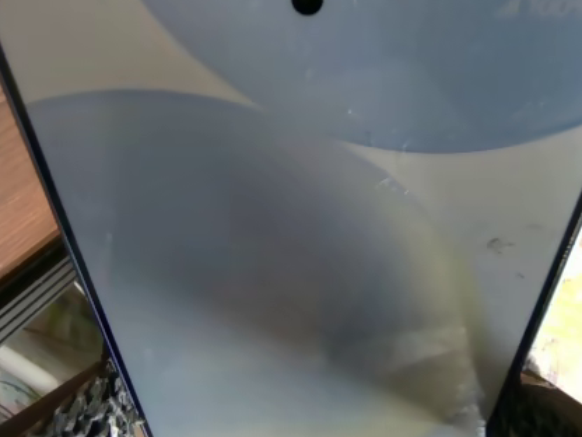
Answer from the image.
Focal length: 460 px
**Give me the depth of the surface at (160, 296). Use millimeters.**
~79 millimeters.

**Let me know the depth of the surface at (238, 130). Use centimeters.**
~6.2 centimeters.

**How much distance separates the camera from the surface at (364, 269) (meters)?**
~0.072 meters.

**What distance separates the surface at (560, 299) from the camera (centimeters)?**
~103.3 centimeters.

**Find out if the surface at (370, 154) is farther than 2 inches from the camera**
Yep.

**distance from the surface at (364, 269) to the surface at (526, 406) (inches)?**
~1.6 inches.

